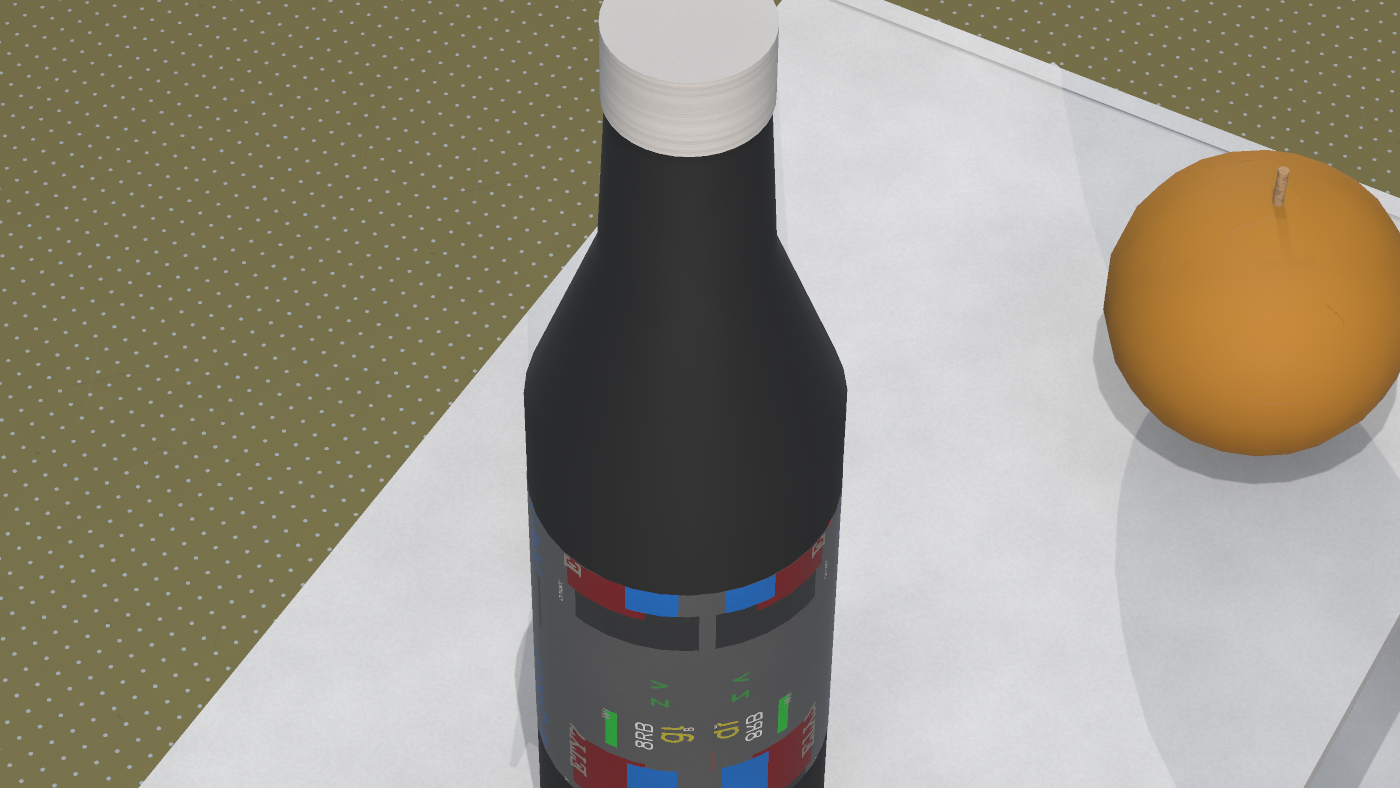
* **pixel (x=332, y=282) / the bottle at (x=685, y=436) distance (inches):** 76.7
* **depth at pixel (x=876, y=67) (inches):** 36.5
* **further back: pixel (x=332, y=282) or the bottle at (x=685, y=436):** pixel (x=332, y=282)
